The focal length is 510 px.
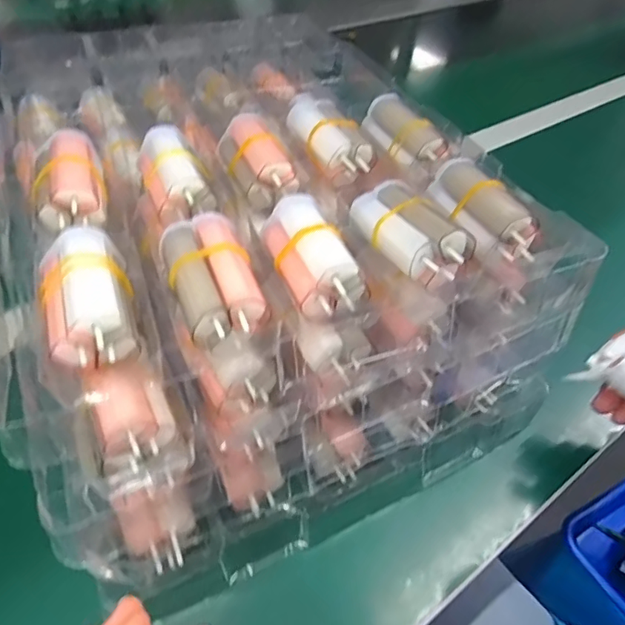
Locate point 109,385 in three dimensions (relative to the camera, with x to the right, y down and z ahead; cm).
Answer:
(-8.7, 3.1, 21.8)

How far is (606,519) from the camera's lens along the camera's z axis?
1.825 ft

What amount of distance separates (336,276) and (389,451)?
0.117 metres

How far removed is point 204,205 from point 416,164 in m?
0.136

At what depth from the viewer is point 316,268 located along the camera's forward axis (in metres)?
0.234

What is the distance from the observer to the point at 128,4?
1.006 m

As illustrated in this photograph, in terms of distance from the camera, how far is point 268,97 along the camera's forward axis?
449 millimetres

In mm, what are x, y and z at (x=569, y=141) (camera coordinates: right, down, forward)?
(411, -275, 822)

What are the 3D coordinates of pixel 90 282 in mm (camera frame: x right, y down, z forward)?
(-93, -12, 213)

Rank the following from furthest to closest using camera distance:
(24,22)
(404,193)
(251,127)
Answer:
1. (24,22)
2. (251,127)
3. (404,193)

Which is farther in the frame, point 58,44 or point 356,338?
point 58,44

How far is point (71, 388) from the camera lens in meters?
0.210

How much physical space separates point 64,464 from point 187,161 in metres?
0.168

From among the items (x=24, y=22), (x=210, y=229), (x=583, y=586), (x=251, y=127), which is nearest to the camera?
(x=210, y=229)

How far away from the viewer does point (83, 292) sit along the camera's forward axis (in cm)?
21.0

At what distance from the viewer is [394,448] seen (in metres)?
0.292

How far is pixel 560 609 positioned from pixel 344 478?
0.465m

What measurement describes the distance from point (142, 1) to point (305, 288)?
1.066 meters

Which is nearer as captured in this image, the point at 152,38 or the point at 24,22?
the point at 152,38

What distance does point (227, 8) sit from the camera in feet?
7.146

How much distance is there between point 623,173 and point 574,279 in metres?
0.731

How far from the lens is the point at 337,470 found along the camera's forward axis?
0.289 meters

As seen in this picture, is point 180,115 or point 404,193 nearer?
point 404,193
